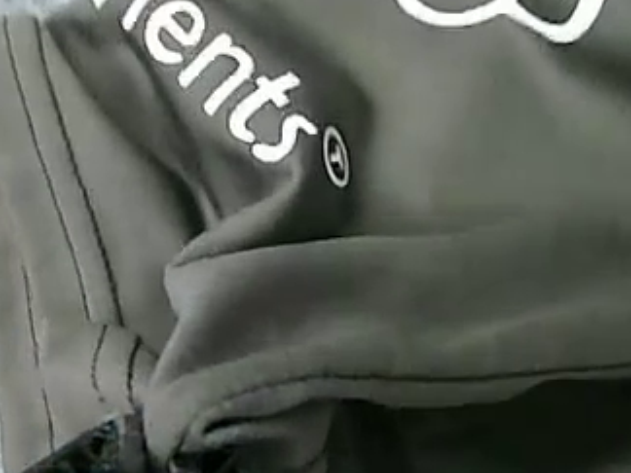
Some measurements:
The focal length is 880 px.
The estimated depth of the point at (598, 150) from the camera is 0.173 m.
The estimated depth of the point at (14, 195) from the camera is 0.168 m.
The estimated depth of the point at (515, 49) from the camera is 0.177 m.
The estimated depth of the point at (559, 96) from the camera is 0.175 m.
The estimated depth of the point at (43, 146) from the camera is 0.170 m.
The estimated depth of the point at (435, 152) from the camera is 0.170 m.
